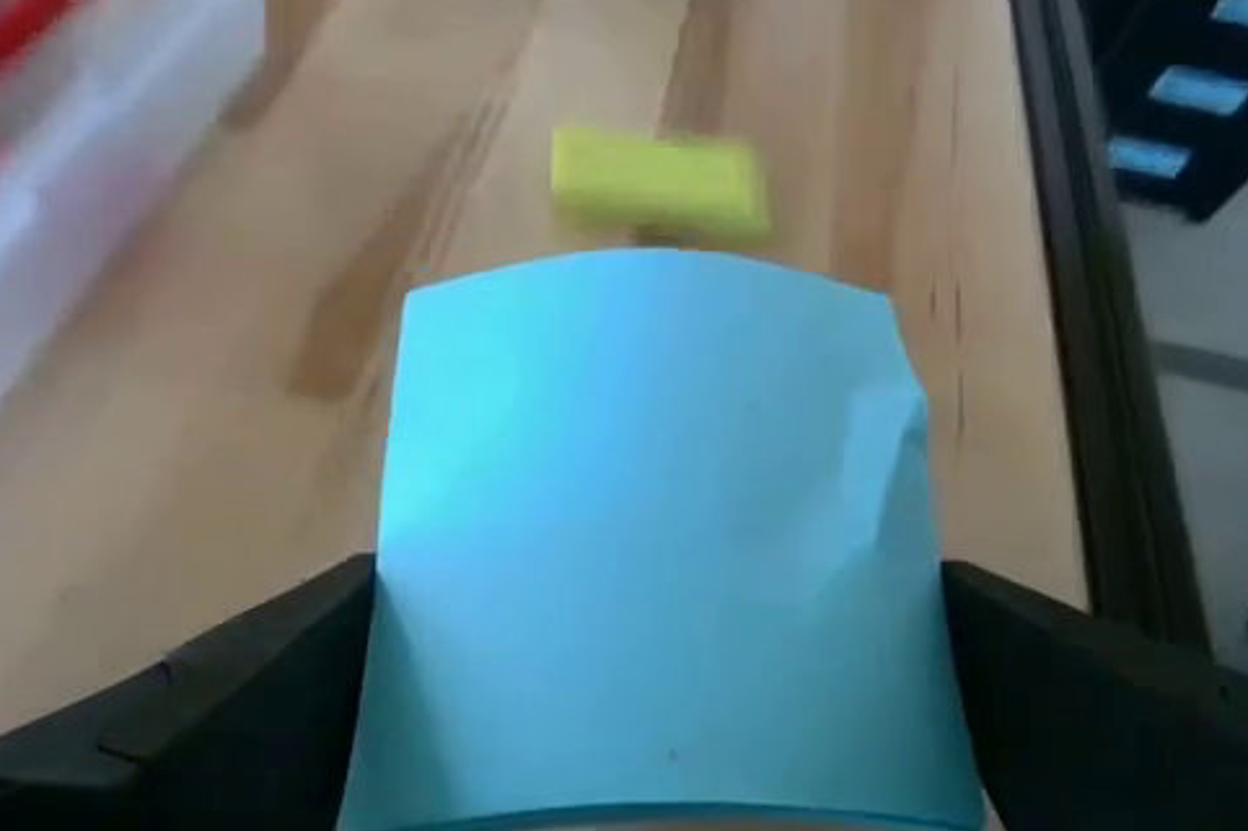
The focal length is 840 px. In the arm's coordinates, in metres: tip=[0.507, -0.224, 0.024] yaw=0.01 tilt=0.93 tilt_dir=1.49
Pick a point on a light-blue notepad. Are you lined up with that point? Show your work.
Light-blue notepad: at (658, 552)
Spot straight below the gripper: (678, 602)
Offset right in the image ~ -0.007 m
Offset up in the image ~ -0.005 m (as if seen from straight overhead; perspective puts the point's pixel above the landing spot)
Image right, in the arm's axes = (cos(yaw), sin(yaw)) = (cos(0.01), sin(0.01)) = (1.000, 0.010)
Image up, in the arm's axes = (-sin(yaw), cos(yaw)) = (-0.010, 1.000)
Move = offset right * image right + offset up * image up = -0.007 * (1.000, 0.010) + (-0.005) * (-0.010, 1.000) = (-0.007, -0.005) m
Goal = tip + move = (0.507, -0.224) + (-0.007, -0.005) = (0.500, -0.229) m
Distance to move = sqrt((-0.007)**2 + (-0.005)**2) = 0.009 m
Lined up (within 0.02 m)? 0.009 < 0.02, so yes
